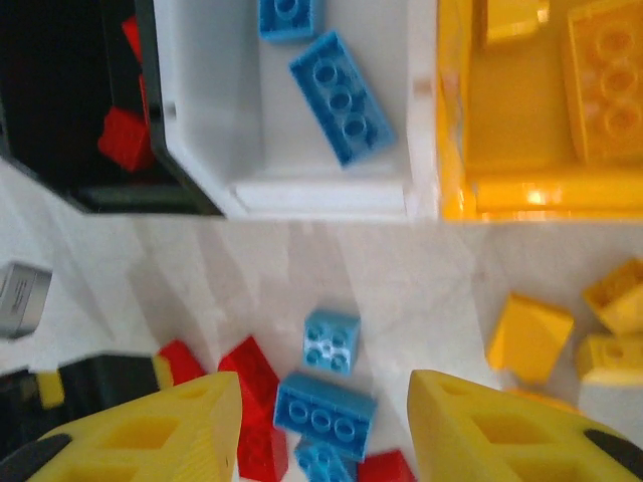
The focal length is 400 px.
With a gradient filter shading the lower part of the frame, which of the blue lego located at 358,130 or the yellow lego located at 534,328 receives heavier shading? the yellow lego
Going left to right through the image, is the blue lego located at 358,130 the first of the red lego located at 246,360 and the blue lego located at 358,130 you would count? no
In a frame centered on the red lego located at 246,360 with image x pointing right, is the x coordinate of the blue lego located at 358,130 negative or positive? positive
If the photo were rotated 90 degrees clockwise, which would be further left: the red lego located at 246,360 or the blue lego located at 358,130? the red lego
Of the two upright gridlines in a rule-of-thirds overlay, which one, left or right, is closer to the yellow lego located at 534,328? right
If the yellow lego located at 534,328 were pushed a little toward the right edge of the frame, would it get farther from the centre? yes
